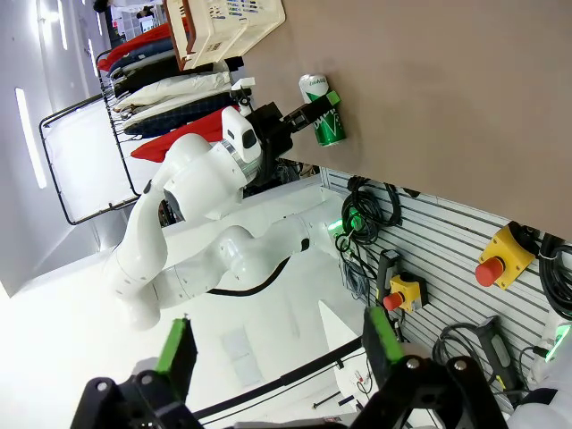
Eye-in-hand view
Prompt: Tell me how far it is between the point at (18, 125) and the point at (524, 51). I need it in m.
Response: 3.66m

Prompt: Tell me how far it is between the point at (37, 359) and the point at (91, 103). I need it in m.
Response: 2.09m

Prompt: Tell me how far it is between the point at (82, 308) and the point at (407, 81). I need it in m.
Response: 2.07m

Prompt: Could you estimate how much farther the point at (18, 125) is from the camera than the point at (524, 51)? I need it in m.
Response: 2.09m

Prompt: Depth order question: does the point at (37, 359) come after the point at (407, 81) going away from the camera? (yes/no)
Response: yes

Prompt: Need depth of the point at (82, 308) from the camera. I need it in m.
Response: 1.68m

Prompt: What's the range from the camera to the point at (91, 103)? I need it in m.
Response: 2.28m

Prompt: I'd like the distance from the camera to the point at (118, 198). I need it in m.
Response: 2.45m

